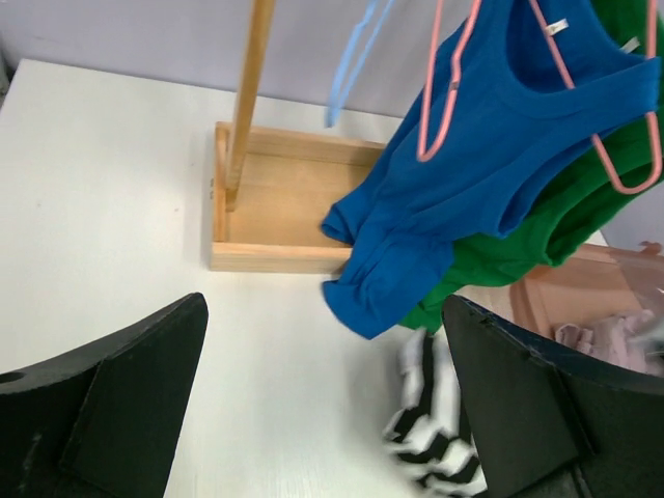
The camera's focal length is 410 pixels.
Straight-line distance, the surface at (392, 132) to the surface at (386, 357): 48 cm.
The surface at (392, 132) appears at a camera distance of 83 cm.
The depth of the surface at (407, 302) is 59 cm.
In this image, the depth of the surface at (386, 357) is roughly 56 cm.
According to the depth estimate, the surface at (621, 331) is 61 cm from the camera.
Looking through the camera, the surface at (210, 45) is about 66 cm away.
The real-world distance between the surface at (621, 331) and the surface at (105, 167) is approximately 81 cm.
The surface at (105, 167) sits 58 cm from the camera.
